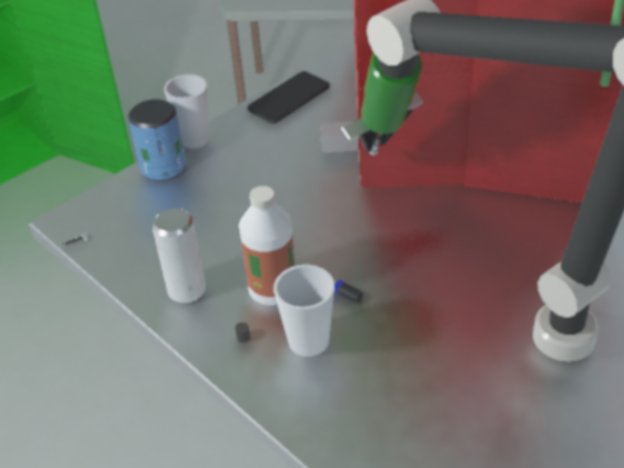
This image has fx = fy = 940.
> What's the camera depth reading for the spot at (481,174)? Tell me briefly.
1.42 m from the camera.
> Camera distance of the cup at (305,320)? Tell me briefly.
About 1.16 m from the camera.
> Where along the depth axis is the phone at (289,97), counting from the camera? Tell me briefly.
Close to 1.63 m.
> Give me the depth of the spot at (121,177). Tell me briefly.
1.51 m, roughly.
